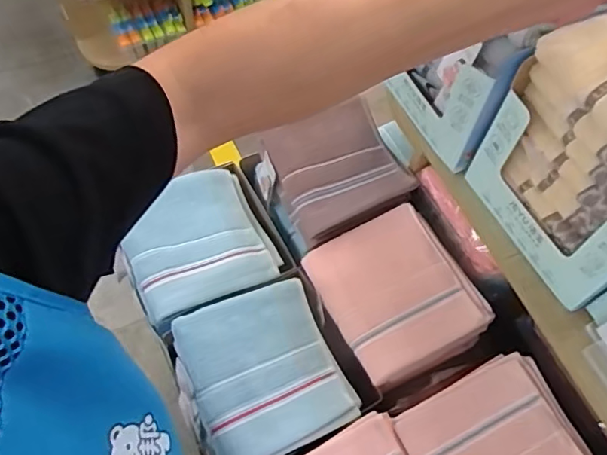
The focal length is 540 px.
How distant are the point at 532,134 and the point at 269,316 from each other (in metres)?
0.355

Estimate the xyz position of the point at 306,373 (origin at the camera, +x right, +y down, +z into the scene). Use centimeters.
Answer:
(0.4, 17.1, 62.8)

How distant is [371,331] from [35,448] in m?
0.428

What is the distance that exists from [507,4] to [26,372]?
34.6cm

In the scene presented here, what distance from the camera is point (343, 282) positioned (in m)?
0.681

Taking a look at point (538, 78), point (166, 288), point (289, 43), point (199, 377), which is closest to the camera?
point (289, 43)

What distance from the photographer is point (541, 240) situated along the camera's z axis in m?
0.582

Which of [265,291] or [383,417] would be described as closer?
[383,417]

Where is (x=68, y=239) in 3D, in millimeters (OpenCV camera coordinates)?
(-124, 6, 284)

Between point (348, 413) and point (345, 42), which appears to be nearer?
point (345, 42)

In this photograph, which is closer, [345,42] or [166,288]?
[345,42]

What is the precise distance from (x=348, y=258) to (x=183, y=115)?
0.413m

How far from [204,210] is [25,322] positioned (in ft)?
1.624

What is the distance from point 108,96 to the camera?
0.998 feet

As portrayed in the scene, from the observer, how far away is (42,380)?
0.280 meters

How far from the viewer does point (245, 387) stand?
1.947 ft

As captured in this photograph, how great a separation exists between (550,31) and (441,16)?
22.6cm

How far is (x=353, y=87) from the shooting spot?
1.183 ft

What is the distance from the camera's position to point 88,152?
0.929ft

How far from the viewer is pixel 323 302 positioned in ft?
2.202

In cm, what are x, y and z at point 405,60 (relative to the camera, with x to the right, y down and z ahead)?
(6.8, -11.1, 35.8)

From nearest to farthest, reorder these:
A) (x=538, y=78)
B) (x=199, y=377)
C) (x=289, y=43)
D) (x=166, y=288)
(x=289, y=43) → (x=538, y=78) → (x=199, y=377) → (x=166, y=288)

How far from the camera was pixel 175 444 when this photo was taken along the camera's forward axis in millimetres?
387
